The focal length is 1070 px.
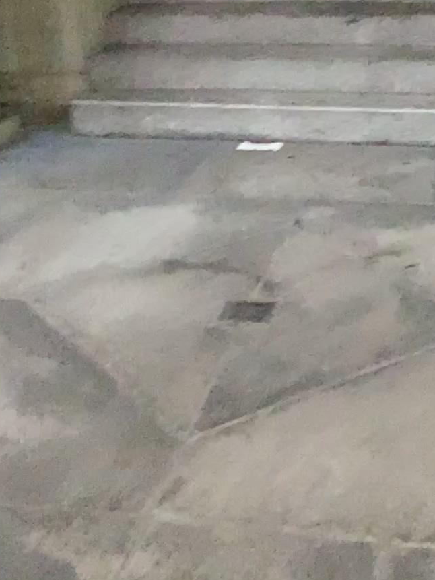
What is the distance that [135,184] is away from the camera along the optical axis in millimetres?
4303

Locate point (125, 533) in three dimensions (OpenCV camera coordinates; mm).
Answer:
(-186, 493, 2282)

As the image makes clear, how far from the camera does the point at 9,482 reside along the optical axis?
247cm

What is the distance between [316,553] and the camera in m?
2.19

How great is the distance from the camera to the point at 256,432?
2.61 meters

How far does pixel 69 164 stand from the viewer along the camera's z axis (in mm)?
4560

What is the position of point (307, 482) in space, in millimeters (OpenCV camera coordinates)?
(198, 419, 2405)

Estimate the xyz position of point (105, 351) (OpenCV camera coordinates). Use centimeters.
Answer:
(-31, 17, 303)

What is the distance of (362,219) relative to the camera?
3.84 m

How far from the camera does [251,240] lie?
3.73 meters

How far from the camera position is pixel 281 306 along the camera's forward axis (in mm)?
3238

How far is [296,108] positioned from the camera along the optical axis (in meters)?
4.83
